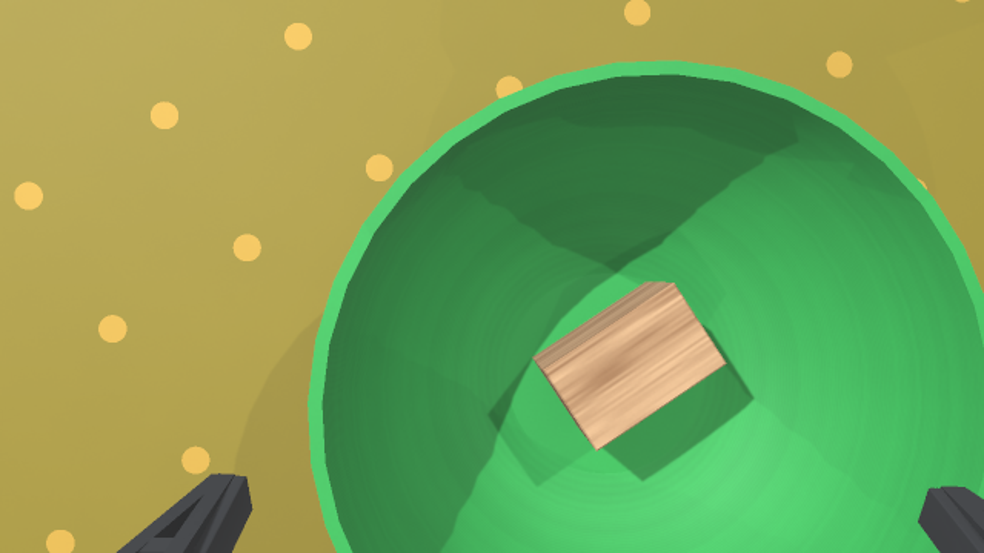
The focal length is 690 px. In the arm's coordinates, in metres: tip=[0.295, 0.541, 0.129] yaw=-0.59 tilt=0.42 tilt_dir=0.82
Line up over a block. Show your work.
Block: pixel (629, 361)
Where the gripper would land: (515, 376)
Offset right in the image ~ 0.027 m
Offset up in the image ~ 0.008 m
Image right, in the arm's axes = (cos(yaw), sin(yaw)) = (cos(-0.59), sin(-0.59)) = (0.831, -0.556)
Image up, in the arm's axes = (-sin(yaw), cos(yaw)) = (0.556, 0.831)
Move = offset right * image right + offset up * image up = 0.027 * (0.831, -0.556) + 0.008 * (0.556, 0.831) = (0.027, -0.008) m
Goal = tip + move = (0.295, 0.541) + (0.027, -0.008) = (0.322, 0.533) m
Distance to move = sqrt(0.027**2 + (-0.008)**2) = 0.028 m
Lined up already (within 0.02 m)? 0.028 >= 0.02, so no
